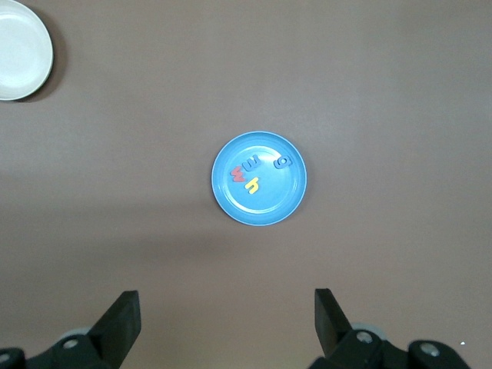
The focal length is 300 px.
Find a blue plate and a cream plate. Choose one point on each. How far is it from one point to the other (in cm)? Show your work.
Blue plate: pixel (265, 211), depth: about 63.7 cm
Cream plate: pixel (19, 50), depth: about 61.4 cm
Offset in the image plane: about 61.4 cm
Depth offset = 63.7 - 61.4 = 2.3 cm
Distance = sqrt(offset in the image plane^2 + depth offset^2) = sqrt(61.4^2 + 2.3^2) = 61.4 cm
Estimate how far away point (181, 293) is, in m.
0.667
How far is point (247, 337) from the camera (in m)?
0.675
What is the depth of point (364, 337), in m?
0.103
